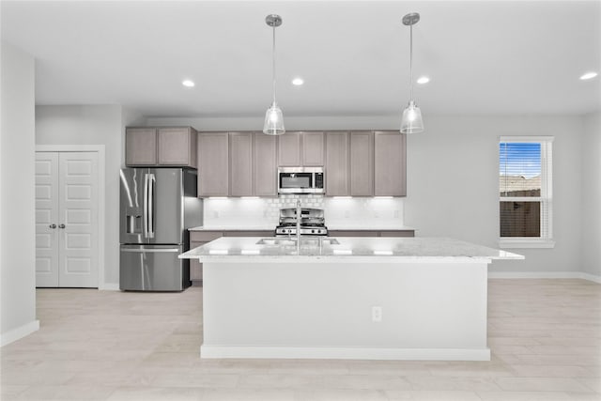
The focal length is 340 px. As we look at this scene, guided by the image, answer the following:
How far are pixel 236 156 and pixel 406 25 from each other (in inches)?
127

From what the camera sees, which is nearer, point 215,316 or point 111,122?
point 215,316

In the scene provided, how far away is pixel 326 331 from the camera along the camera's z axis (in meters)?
2.68

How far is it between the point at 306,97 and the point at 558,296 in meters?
4.15

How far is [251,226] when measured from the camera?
5.28 m

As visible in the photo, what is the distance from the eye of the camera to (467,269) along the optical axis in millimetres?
2646

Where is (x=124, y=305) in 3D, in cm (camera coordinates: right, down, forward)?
(-212, 127, 411)

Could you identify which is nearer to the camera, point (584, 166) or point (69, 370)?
point (69, 370)

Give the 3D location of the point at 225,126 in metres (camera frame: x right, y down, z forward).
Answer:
(-1.21, -1.20, 5.54)

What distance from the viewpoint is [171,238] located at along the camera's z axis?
15.6 feet

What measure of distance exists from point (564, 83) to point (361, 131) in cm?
249

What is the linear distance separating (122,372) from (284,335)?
1194 mm

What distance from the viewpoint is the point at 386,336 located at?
2.67 meters

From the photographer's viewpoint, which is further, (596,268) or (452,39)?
(596,268)

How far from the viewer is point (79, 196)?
4898 millimetres

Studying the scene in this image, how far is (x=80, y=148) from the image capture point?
4.84 metres

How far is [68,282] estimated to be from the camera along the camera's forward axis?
4.89 m

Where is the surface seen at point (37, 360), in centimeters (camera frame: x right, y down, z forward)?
(-205, 124, 265)

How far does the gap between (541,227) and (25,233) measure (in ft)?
22.6

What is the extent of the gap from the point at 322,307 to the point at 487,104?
3.93 metres

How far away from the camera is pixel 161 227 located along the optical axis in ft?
15.5
